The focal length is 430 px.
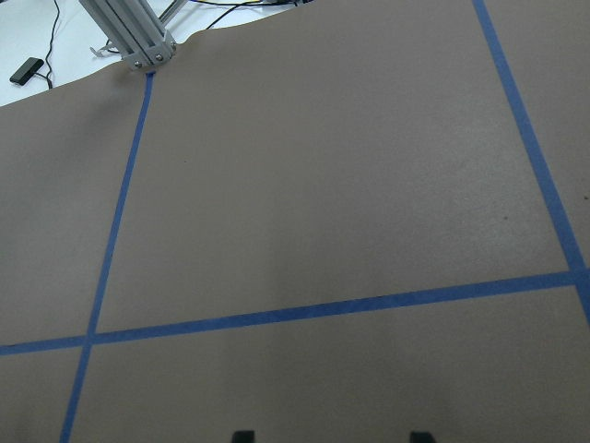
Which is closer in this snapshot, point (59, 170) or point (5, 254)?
point (5, 254)

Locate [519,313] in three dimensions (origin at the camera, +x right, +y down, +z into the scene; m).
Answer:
(0.148, 0.062, 0.280)

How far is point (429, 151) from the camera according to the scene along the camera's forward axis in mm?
364

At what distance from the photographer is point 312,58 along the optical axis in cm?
47.5

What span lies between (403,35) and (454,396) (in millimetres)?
351

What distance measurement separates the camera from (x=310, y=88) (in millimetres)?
452

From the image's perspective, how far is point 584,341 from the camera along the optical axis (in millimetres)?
260

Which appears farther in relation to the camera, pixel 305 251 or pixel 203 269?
pixel 203 269

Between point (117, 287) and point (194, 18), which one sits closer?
point (117, 287)

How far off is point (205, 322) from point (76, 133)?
1.166 ft

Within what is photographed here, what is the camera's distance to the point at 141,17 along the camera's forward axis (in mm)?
518

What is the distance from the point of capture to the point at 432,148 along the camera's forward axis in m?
0.365

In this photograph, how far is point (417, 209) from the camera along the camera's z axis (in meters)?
0.342

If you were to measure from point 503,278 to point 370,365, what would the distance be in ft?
0.362

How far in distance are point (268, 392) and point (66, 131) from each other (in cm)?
45.7

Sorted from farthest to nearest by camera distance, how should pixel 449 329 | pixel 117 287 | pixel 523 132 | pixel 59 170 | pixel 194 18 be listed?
pixel 194 18 > pixel 59 170 > pixel 117 287 > pixel 523 132 > pixel 449 329

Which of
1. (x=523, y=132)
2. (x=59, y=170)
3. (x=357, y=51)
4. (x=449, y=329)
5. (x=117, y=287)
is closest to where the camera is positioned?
(x=449, y=329)

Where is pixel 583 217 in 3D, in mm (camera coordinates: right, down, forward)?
(201, -2, 296)

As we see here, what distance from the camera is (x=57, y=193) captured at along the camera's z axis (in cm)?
50.9

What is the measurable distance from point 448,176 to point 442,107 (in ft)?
0.249

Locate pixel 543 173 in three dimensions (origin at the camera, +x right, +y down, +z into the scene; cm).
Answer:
(18.8, -3.6, 32.1)

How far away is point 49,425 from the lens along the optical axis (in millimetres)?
356

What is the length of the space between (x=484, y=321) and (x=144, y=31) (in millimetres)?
504
